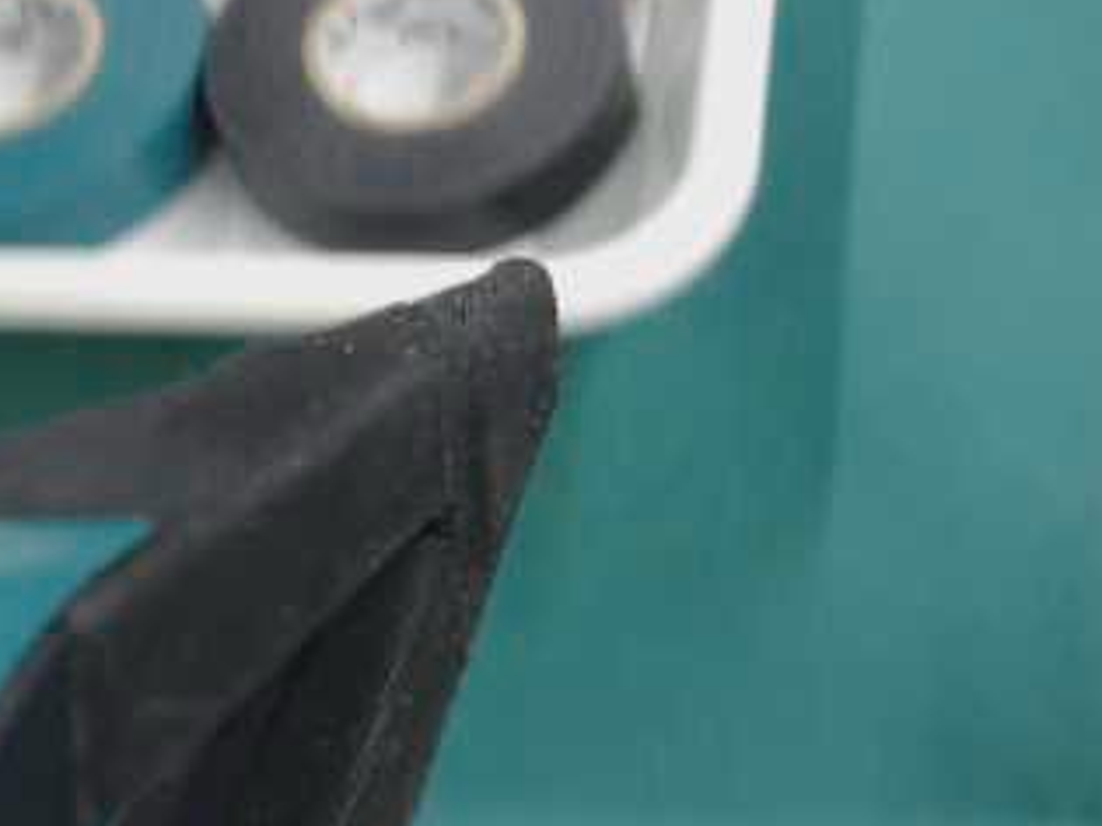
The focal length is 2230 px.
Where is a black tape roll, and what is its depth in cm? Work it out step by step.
Pixel: (421, 85)
Endpoints: (208, 71), (627, 71)
Size in pixels = 627 − 208 = 419 px
Real size ≈ 7.1 cm
Distance = focal length × real size ÷ size in pixels = 2230 × 7.1 ÷ 419 = 37.8 cm
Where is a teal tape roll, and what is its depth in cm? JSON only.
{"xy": [1, 68], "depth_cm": 40.1}
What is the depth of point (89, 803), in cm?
9.4
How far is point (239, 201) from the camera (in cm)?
38.4
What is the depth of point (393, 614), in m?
0.140
